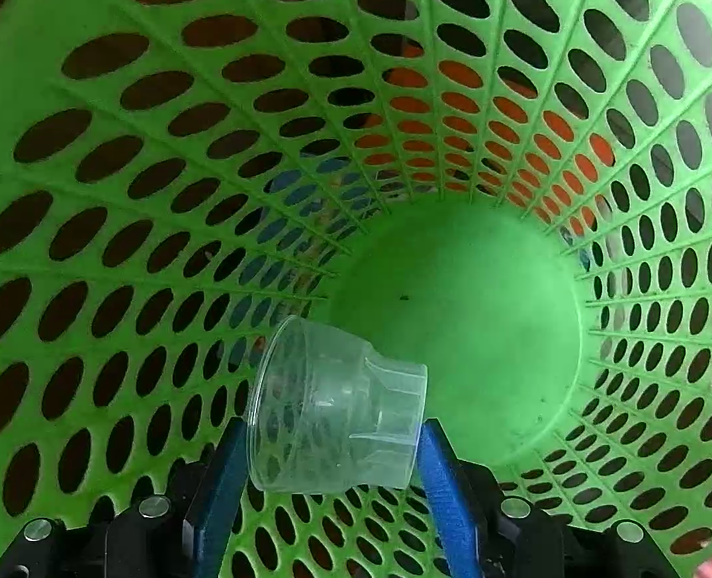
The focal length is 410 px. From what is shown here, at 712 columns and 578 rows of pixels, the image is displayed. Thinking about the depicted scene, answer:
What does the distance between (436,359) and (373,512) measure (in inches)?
3.87

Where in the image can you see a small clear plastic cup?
[330,421]

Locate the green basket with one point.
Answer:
(464, 295)

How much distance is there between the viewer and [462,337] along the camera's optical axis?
0.789 feet

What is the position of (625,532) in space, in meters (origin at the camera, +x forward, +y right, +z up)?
(0.059, 0.057, -0.048)

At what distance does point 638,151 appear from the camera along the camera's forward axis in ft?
0.365

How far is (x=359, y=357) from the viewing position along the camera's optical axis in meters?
0.123

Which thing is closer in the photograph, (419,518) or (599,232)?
(599,232)

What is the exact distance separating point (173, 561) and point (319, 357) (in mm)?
72

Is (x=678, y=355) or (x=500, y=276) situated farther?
(x=500, y=276)

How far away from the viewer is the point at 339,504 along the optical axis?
0.193m

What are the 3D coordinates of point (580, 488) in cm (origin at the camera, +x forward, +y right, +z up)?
(19.5, 13.7, -11.5)

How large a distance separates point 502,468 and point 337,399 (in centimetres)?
18.0

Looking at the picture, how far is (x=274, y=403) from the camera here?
0.366 ft

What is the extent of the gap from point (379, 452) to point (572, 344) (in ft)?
0.589

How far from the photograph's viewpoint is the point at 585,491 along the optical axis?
191mm

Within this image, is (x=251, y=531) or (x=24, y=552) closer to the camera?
(x=24, y=552)

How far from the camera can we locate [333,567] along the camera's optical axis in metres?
0.158

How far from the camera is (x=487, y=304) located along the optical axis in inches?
9.41
